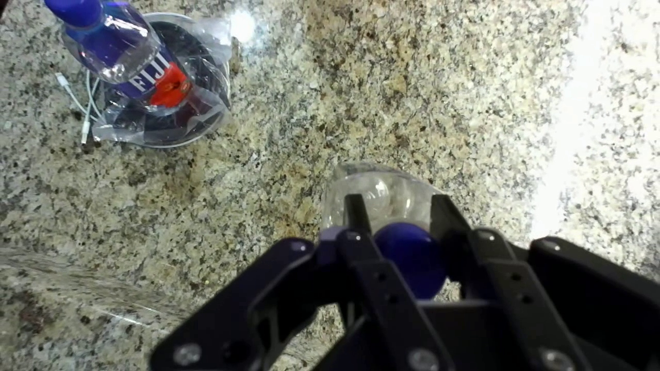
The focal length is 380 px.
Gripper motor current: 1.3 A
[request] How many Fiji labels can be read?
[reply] Just one
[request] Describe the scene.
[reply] A black robotic gripper reaches over a speckled granite surface, with a blue round object and something clear and shiny between its fingers. At the upper left, a Fiji water bottle with a blue cap sits by a round dark item wrapped in clear plastic. A white cable lies beside it.
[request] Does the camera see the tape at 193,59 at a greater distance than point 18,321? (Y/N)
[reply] Y
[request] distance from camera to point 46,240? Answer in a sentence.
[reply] In camera coordinates, point 46,240 has a depth of 41.4 centimeters.
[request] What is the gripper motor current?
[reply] 1.3 A
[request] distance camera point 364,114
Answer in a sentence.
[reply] From where the picture was taken, point 364,114 is about 44.8 centimeters away.
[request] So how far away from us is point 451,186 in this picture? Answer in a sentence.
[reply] The camera is separated from point 451,186 by 44.5 centimeters.
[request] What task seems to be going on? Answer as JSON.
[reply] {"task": "grasping or placing a clear object with a blue round top"}
